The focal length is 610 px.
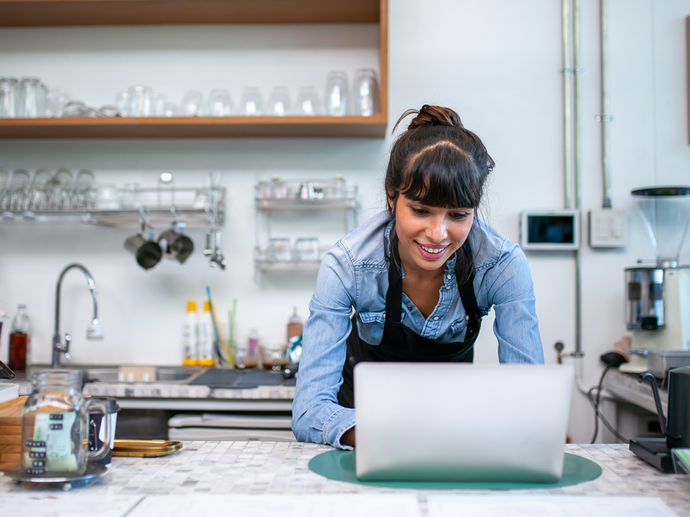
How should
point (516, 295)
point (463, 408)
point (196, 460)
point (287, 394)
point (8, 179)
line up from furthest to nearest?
point (8, 179) → point (287, 394) → point (516, 295) → point (196, 460) → point (463, 408)

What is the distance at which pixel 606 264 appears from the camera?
8.36 feet

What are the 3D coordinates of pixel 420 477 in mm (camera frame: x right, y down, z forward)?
(111, 322, 910)

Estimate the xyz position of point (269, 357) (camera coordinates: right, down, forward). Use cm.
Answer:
(-30, 40, 246)

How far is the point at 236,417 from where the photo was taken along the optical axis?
6.84 feet

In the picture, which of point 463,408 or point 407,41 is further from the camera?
point 407,41

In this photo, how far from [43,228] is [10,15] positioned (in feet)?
2.86

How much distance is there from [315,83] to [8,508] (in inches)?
82.4

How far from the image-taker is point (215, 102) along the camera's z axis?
2.42 meters

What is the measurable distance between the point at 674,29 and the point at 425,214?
1973 mm

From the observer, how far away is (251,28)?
2.57 metres

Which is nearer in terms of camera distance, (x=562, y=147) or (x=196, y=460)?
(x=196, y=460)

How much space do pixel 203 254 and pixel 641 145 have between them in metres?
1.86

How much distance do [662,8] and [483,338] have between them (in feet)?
5.05

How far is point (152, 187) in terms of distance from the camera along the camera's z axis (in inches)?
101

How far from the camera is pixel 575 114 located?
256 cm

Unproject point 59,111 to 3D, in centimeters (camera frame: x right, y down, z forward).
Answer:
(-119, -61, 251)

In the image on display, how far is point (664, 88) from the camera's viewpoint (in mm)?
2565

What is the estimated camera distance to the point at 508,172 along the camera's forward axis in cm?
257

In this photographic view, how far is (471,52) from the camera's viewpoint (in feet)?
8.47

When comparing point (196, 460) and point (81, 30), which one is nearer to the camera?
point (196, 460)

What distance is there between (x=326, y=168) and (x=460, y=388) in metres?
1.81

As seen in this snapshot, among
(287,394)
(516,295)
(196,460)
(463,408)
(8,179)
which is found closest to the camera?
(463,408)
